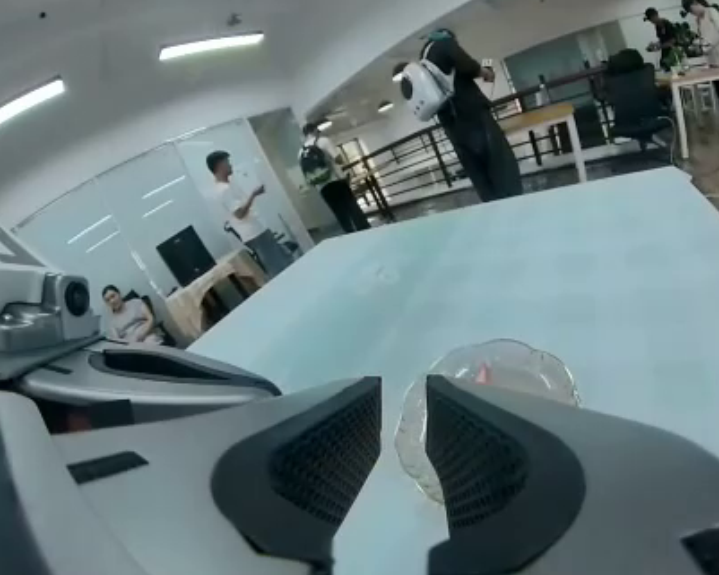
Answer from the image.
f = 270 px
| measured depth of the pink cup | not in frame |
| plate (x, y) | (x=529, y=362) |
